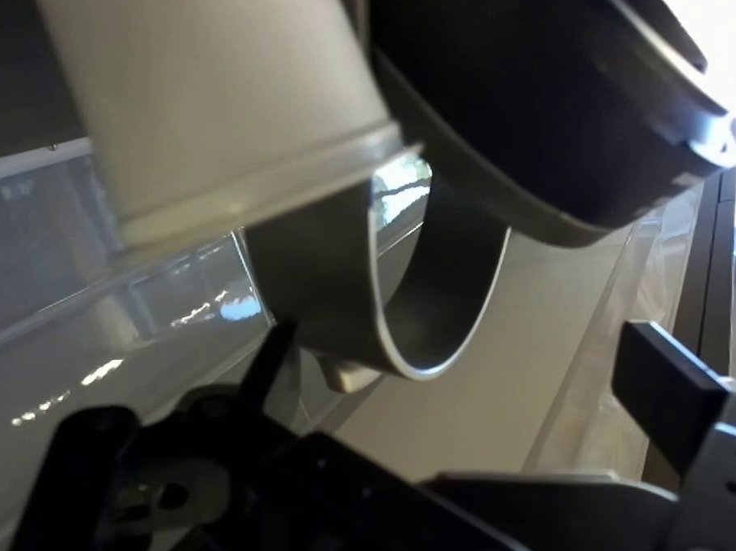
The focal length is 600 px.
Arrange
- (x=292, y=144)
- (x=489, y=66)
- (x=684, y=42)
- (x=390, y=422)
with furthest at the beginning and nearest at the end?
(x=390, y=422), (x=684, y=42), (x=489, y=66), (x=292, y=144)

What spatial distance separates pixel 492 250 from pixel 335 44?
15.0cm

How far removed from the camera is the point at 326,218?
12.8cm

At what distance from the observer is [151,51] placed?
6.8 cm

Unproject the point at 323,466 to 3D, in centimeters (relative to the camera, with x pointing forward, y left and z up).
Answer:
(8.8, 0.7, -2.8)

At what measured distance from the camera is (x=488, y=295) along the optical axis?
0.211m

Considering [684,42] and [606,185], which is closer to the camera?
[606,185]

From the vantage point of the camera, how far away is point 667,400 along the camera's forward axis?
0.137 m

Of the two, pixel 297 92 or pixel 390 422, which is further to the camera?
pixel 390 422

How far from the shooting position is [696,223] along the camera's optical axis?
716 millimetres

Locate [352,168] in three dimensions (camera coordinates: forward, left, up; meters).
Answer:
(0.071, 0.002, 0.013)

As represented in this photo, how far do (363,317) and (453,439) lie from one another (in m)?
0.370

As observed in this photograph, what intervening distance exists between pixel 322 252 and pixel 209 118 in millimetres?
69

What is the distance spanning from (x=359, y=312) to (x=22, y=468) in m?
0.310

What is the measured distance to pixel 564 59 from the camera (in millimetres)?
103

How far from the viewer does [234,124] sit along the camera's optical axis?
0.223ft

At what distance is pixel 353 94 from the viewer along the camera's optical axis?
7.4cm
